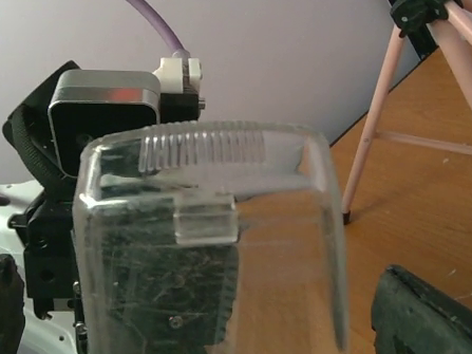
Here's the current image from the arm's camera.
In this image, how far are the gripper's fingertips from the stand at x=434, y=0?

358 mm

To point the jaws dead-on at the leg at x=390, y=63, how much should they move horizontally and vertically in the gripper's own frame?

193 mm to the right; 57 mm down

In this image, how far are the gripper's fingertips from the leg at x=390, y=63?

393 mm

